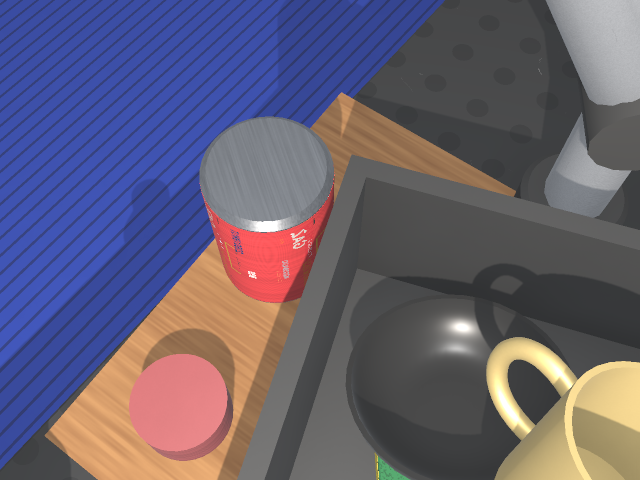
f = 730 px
Now find how far the mug at [593, 418] is from the can at [268, 204]. In centimetres, please. A rough figure will do.

19 centimetres

I want to know how far point [76, 474] is from the camera. In centimetres, please. A rough figure will do.

43 centimetres

For this image, determine the depth of the bowl at [442, 386]. In centimetres, please. A rough figure will do.

43 centimetres

In this image, is the mug at [593, 418] over 20 centimetres away from the camera? Yes or no?

yes

Which one is less deep in the scene, point [516, 18] or the can at [268, 204]?

the can at [268, 204]

